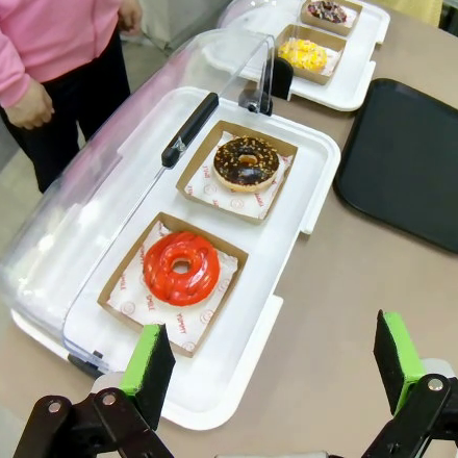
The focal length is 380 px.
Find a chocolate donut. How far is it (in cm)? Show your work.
Pixel: (245, 161)
Edge pixels: (213, 164), (278, 164)
Apparent size = 278 - 213 = 65 px
True size ≈ 9.2 cm
Depth = focal length · true size / apparent size = 380 · 9.2 / 65 = 53.8 cm
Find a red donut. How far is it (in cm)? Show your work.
Pixel: (177, 288)
Edge pixels: (144, 269), (219, 269)
Apparent size = 219 - 144 = 75 px
True size ≈ 8.8 cm
Depth = focal length · true size / apparent size = 380 · 8.8 / 75 = 44.6 cm
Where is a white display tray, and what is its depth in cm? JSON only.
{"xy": [344, 93], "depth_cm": 66.4}
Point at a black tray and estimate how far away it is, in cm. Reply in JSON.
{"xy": [413, 167], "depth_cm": 59.3}
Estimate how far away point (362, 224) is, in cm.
52.7
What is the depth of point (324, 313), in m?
0.46
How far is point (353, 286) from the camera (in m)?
0.48
